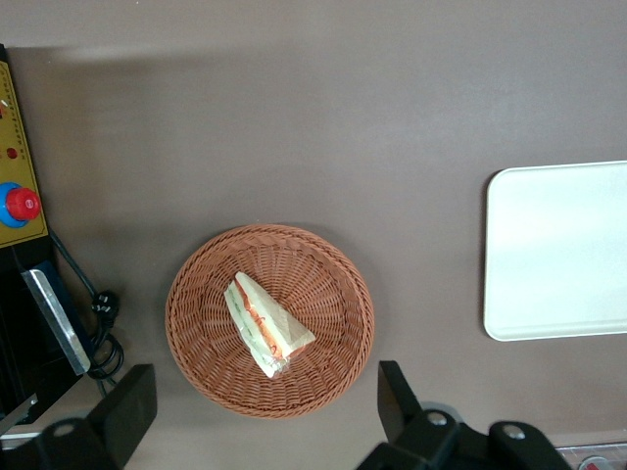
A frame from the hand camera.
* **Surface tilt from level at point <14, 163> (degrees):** 86°
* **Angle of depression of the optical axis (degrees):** 79°
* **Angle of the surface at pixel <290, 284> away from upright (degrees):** 88°
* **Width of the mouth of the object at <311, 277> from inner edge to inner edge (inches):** 10.8 inches
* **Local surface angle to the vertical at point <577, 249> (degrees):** 90°
